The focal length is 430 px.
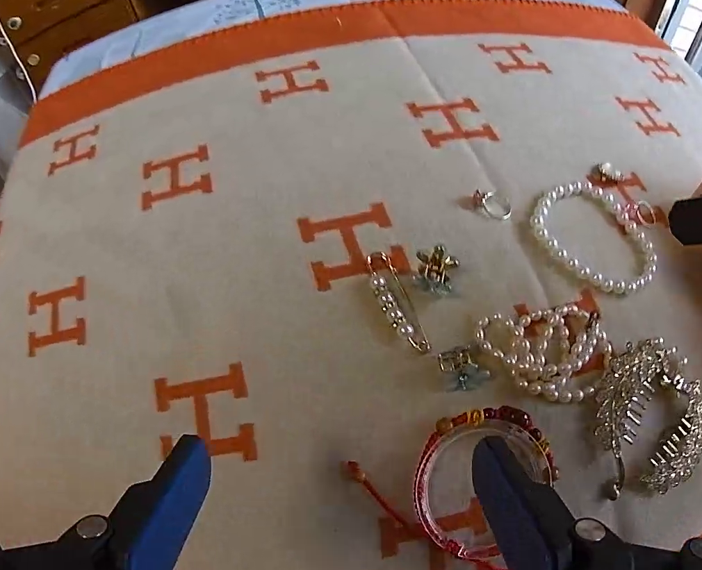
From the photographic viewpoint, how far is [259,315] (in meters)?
0.198

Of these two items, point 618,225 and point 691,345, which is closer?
point 691,345

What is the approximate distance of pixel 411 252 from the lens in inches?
8.23

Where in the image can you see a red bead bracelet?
(505, 420)

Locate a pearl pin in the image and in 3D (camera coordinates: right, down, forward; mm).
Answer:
(397, 305), at (21, 9, 194)

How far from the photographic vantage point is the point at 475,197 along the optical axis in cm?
21.8

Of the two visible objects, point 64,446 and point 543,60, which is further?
point 543,60

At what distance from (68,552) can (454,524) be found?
143 mm

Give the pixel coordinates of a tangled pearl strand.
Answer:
(543, 350)

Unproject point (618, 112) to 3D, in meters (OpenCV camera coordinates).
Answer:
(0.201, -0.136, 0.260)

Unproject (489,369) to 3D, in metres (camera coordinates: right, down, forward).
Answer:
(0.062, 0.036, 0.180)

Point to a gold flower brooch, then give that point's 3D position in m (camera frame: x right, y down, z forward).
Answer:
(436,267), at (0.038, -0.008, 0.189)

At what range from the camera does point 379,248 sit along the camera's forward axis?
211 mm

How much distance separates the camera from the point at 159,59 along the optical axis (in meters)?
0.317

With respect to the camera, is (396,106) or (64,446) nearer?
(64,446)

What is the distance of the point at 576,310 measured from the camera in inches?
7.36

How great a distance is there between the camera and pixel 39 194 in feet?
0.831

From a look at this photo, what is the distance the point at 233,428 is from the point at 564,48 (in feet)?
1.255

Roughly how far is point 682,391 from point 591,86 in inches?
9.38

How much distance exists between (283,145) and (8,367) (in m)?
0.216

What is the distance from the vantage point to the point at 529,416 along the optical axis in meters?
0.166
